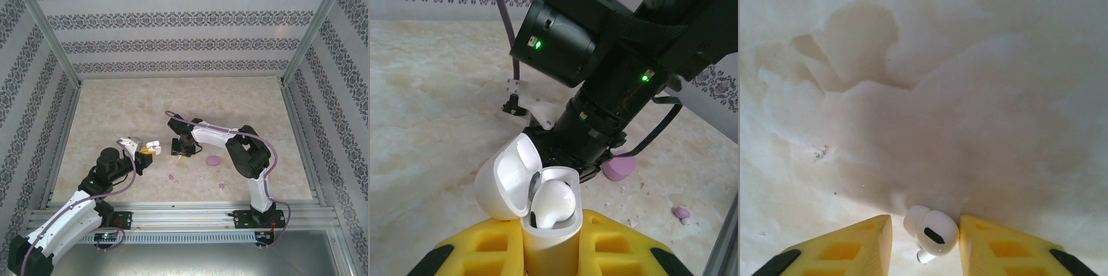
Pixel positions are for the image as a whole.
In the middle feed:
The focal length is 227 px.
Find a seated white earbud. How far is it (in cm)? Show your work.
Location: (554, 201)
Opposite edges: (540, 185), (562, 221)
Size in the image = sqrt((562 - 540)**2 + (221 - 185)**2) = 42 px
Actual size ~ 1.4 cm
Depth = focal length * actual size / size in the image = 227 * 1.4 / 42 = 7.6 cm
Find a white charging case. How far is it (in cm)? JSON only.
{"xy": [542, 247], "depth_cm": 7.0}
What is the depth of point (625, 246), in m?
0.067
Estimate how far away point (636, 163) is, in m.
0.404
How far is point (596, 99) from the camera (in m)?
0.187
